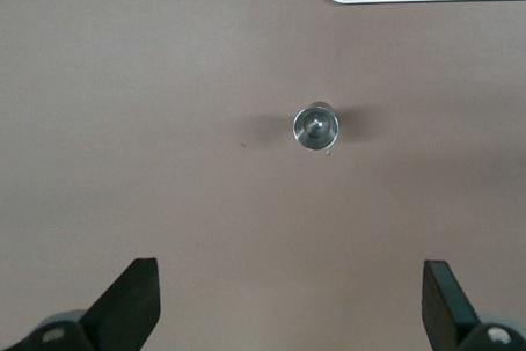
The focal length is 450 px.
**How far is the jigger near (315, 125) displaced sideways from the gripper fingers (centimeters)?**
0.6cm right.

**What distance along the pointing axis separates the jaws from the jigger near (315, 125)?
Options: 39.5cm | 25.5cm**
39.5cm

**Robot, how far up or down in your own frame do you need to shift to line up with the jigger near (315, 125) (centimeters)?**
1.7cm up.

